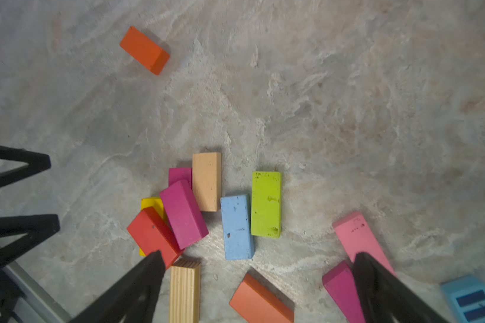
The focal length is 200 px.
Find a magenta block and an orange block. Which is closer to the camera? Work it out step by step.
Magenta block: pixel (186, 222), depth ≈ 20.7 cm
Orange block: pixel (145, 50), depth ≈ 24.8 cm
Compare the depths: 20.7 < 24.8
Closer: magenta block
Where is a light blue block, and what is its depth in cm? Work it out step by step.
Pixel: (237, 240)
Opposite edges: (223, 229), (249, 226)
Apparent size = sqrt((249 - 223)^2 + (229 - 226)^2) = 26 px
True size ≈ 2.9 cm
Distance from the camera = focal length * true size / apparent size = 200 * 2.9 / 26 = 22.3 cm
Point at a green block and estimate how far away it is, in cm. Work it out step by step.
Pixel: (265, 198)
Opposite edges: (251, 204), (280, 204)
Apparent size = 280 - 251 = 29 px
True size ≈ 3.0 cm
Distance from the camera = focal length * true size / apparent size = 200 * 3.0 / 29 = 20.7 cm
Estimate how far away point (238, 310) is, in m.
0.203
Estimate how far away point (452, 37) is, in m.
0.197
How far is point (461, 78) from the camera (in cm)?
19.3
